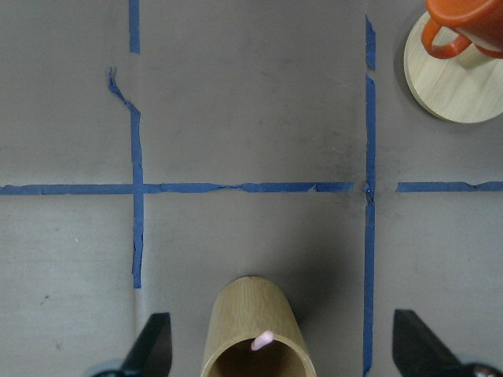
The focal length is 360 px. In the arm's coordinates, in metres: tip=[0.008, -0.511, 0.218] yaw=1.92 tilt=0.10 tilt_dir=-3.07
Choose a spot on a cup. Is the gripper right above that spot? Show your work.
Cup: at (475, 20)
Going straight down, the gripper lands at: (260, 246)
Offset right in the picture ~ 0.130 m
Offset up in the picture ~ 0.161 m
Picture right, in the arm's axes = (cos(yaw), sin(yaw)) = (cos(1.92), sin(1.92)) = (-0.342, 0.940)
Picture up, in the arm's axes = (-sin(yaw), cos(yaw)) = (-0.940, -0.342)
Move = offset right * picture right + offset up * picture up = 0.130 * (-0.342, 0.940) + 0.161 * (-0.940, -0.342) = (-0.196, 0.067) m
Target = tip + move = (0.008, -0.511) + (-0.196, 0.067) = (-0.188, -0.444) m
Length of the move = sqrt((-0.196)**2 + 0.067**2) = 0.207 m
Lined up (within 0.02 m)? 0.207 >= 0.02, so no
